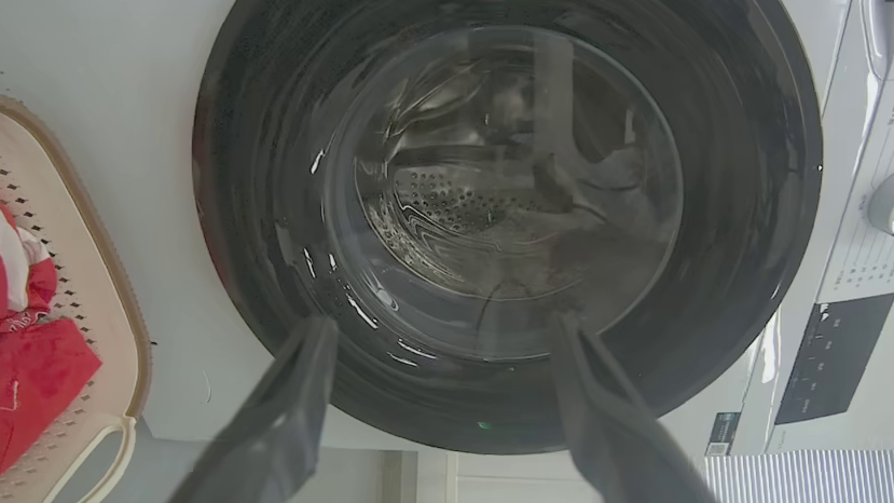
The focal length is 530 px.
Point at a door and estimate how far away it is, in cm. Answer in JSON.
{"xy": [748, 158], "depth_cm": 38.4}
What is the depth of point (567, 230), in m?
0.488
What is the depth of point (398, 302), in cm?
53.6
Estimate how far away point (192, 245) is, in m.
0.509
